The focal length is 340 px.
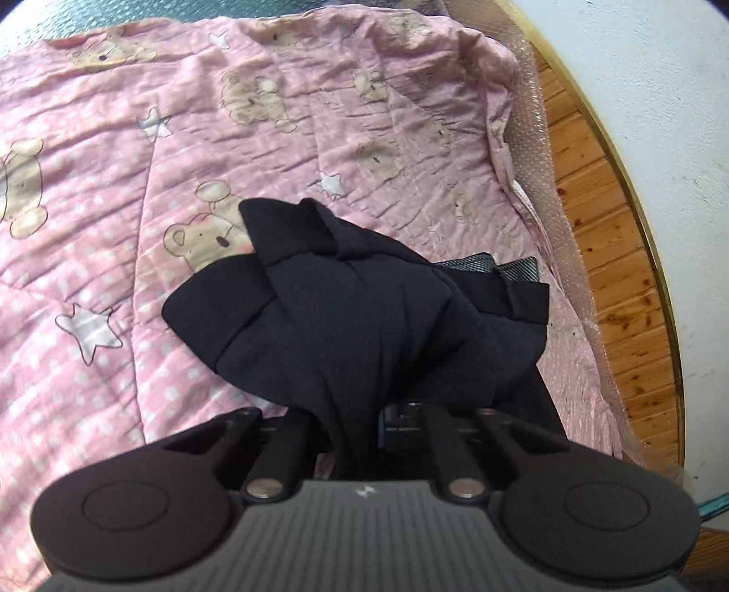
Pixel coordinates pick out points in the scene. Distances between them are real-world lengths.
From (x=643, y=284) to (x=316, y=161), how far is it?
629 mm

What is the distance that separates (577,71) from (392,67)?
0.327 m

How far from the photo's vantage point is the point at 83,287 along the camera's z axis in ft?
0.325

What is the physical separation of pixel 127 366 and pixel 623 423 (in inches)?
37.36

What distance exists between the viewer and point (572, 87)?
0.386 meters

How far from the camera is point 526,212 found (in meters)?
0.500

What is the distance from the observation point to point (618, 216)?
1.511 ft

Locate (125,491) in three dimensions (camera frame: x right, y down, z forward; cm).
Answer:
(-4.7, 3.6, 4.6)

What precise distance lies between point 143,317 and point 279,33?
298 millimetres

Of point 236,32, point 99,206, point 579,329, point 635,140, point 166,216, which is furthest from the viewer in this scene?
point 579,329

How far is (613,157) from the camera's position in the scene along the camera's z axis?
41.4 centimetres

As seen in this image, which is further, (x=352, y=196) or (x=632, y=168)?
(x=632, y=168)

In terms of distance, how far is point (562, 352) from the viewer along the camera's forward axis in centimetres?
50.1

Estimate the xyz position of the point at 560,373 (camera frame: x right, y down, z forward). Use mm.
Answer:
(300, 103, 457)

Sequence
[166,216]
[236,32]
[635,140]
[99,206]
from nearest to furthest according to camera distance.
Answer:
[99,206], [166,216], [236,32], [635,140]

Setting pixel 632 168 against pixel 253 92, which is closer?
pixel 253 92

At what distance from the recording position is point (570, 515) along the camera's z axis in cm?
4.4

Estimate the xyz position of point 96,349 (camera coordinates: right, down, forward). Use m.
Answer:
(-0.103, 0.016, 0.097)

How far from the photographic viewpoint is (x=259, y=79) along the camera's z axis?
8.15 inches

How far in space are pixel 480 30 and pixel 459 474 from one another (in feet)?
1.914

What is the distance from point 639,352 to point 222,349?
0.782 m

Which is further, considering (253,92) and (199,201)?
(253,92)

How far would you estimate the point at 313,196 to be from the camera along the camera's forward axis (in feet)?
0.696
